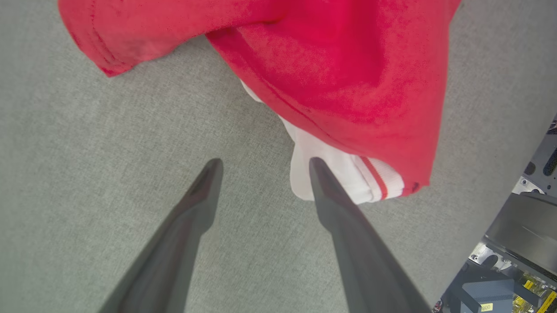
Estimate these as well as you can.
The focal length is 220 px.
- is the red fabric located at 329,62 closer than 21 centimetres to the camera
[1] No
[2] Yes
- 2
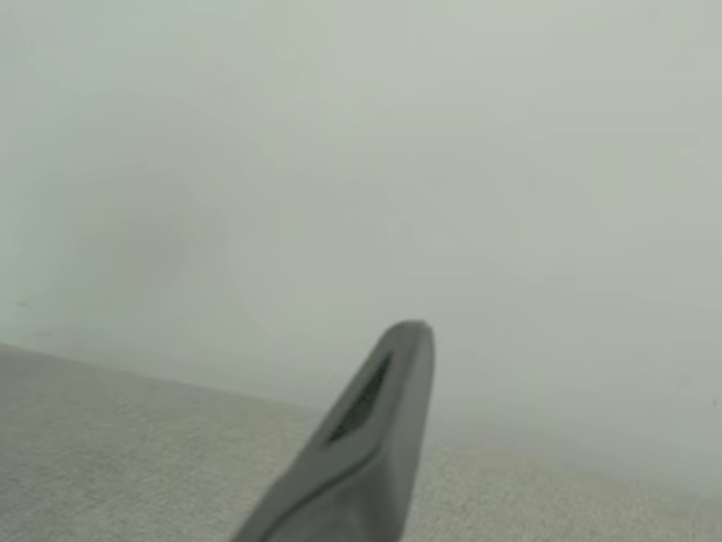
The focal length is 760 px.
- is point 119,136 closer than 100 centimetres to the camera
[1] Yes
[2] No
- 1
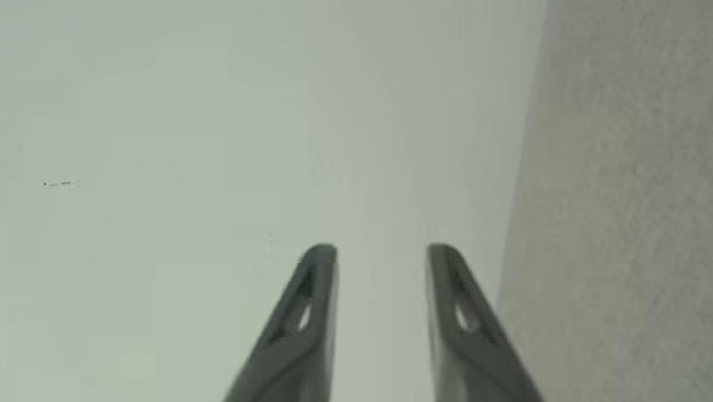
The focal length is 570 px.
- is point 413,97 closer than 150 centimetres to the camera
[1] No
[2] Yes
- 2
